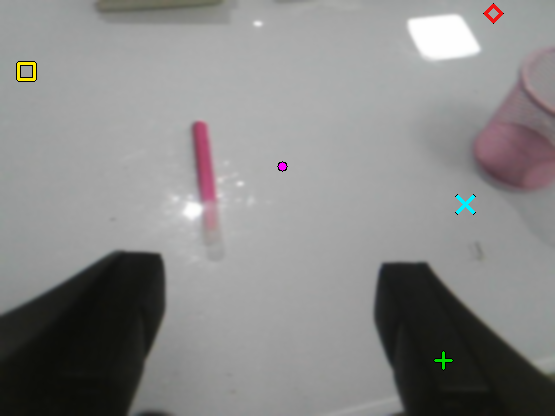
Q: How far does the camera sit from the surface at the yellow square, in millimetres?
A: 478 mm
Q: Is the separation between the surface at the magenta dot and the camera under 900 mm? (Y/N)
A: Y
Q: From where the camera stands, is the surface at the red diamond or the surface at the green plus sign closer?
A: the surface at the green plus sign
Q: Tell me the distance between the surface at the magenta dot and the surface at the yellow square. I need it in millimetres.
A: 314 mm
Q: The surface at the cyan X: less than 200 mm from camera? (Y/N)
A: N
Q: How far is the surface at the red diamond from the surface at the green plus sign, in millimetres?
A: 576 mm
